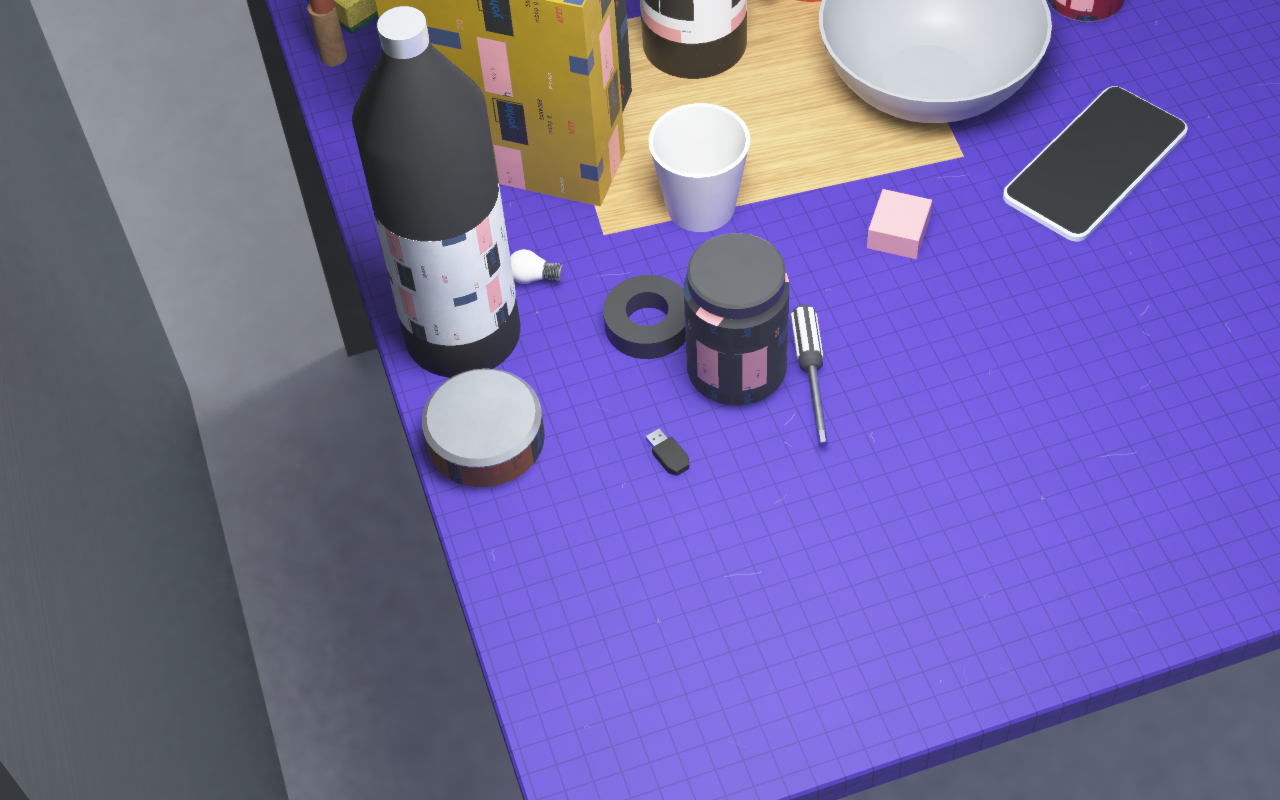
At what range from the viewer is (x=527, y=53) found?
1.36 meters

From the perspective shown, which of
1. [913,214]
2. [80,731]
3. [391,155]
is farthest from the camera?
[913,214]

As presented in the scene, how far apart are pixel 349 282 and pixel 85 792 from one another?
1.49 metres

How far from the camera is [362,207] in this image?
58.66 inches

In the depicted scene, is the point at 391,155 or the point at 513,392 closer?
the point at 391,155

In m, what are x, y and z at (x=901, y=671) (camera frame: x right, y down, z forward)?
(0.172, 0.178, 1.231)

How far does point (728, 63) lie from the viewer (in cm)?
155.5

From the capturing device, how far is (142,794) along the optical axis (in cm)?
117.6

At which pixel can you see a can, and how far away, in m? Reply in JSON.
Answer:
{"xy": [483, 428], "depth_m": 1.317}

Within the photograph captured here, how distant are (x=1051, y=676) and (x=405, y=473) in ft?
4.43

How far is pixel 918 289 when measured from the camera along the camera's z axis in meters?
1.42

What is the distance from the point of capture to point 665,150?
1446 mm

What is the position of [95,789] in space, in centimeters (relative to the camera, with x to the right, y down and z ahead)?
(-29.8, 21.3, 102.7)

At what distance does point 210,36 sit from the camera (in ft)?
9.65

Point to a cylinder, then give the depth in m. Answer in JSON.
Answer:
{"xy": [328, 37], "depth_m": 1.558}

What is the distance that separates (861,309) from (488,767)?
0.99m

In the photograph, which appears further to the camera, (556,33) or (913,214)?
(913,214)

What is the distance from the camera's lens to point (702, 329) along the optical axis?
1.30m

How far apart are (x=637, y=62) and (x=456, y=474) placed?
43.8cm
